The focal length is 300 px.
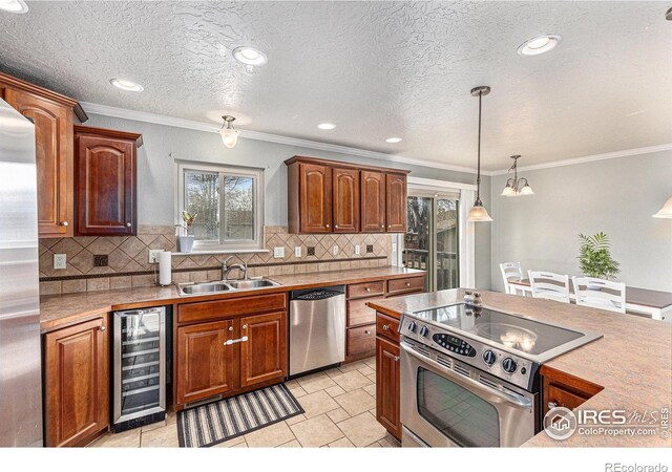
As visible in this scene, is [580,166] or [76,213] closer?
[76,213]

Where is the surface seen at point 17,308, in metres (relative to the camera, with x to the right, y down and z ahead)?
(-1.23, 0.28, 1.17)

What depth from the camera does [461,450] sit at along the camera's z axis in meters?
0.65

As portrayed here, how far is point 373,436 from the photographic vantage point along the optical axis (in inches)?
79.7

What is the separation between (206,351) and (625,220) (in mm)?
4914

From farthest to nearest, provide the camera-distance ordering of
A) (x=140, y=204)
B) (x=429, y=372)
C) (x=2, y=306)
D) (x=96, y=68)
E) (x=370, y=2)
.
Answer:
(x=140, y=204) > (x=96, y=68) > (x=429, y=372) > (x=370, y=2) > (x=2, y=306)

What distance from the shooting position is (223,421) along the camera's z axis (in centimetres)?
219

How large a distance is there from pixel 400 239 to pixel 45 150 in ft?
12.2

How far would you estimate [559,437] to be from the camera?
2.49 feet

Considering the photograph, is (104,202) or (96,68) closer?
(96,68)

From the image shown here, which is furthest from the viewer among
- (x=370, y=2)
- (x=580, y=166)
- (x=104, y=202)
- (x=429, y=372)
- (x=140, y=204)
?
(x=580, y=166)

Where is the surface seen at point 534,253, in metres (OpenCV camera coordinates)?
(3.06, 0.27, 4.66)

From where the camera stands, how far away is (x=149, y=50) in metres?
1.70

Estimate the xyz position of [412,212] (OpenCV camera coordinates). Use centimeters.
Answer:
(113, -35, 450)

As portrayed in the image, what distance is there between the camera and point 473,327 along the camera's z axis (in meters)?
1.52

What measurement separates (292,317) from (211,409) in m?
0.91

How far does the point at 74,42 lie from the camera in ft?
5.34

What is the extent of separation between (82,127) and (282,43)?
1626 millimetres

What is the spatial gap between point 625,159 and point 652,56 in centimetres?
272

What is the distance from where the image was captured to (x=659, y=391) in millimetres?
928

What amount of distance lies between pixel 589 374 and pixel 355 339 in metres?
2.23

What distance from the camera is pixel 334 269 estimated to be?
3.65m

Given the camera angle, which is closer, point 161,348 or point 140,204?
point 161,348
